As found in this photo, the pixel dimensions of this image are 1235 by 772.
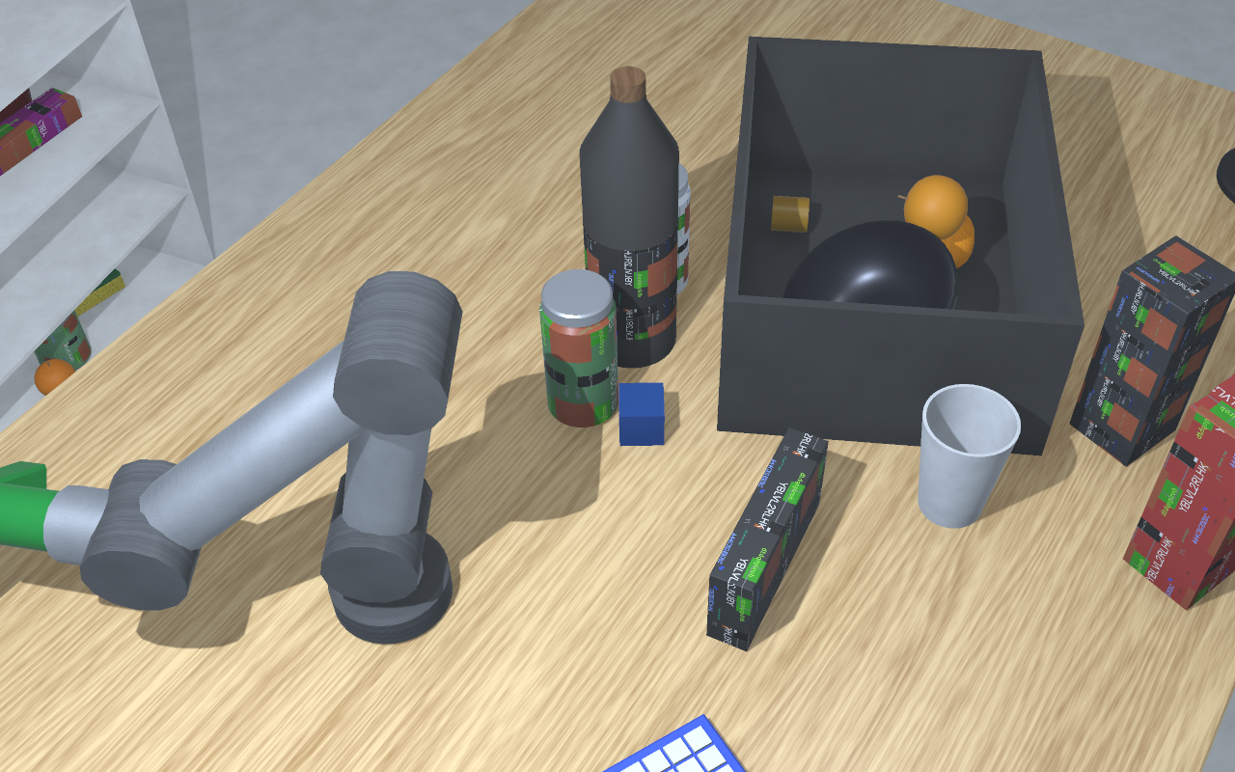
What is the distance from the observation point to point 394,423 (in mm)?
934

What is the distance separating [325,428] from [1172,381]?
72.4 centimetres

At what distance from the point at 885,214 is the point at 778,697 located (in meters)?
0.61

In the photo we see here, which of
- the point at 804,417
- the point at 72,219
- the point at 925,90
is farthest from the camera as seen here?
the point at 72,219

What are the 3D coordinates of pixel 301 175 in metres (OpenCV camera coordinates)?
(-0.583, -0.389, 2.514)

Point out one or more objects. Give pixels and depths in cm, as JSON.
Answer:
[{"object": "cube", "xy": [642, 414], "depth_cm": 124.5}, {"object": "bottle", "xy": [633, 217], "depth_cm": 119.8}]

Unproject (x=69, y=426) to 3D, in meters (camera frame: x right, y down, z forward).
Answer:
(-0.525, 0.038, 1.306)

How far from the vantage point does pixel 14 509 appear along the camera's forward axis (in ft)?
3.37

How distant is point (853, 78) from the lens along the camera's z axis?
143.9 cm

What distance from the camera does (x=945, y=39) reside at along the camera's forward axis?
1.71 m

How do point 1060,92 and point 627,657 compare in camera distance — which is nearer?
point 627,657

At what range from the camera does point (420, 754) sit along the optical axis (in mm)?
1067

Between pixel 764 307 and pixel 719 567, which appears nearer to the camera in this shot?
pixel 719 567

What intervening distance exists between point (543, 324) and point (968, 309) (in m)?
0.46

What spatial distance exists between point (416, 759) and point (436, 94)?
879mm

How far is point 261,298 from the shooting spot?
55.88 inches

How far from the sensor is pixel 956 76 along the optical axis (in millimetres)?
1422

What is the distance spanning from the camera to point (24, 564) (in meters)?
1.20
